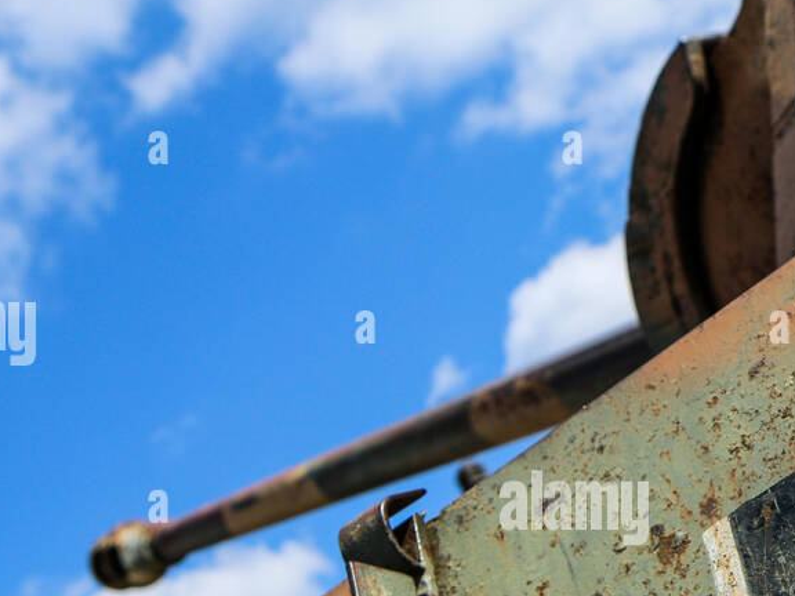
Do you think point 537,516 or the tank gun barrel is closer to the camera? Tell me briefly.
Closer: point 537,516
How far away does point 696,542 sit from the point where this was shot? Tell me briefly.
Depth: 108.2 cm.
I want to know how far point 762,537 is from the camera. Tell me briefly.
That's 104.8 cm.
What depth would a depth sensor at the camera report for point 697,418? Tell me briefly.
I'd estimate 110.8 cm.
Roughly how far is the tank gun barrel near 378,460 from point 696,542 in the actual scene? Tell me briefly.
roughly 117.4 cm
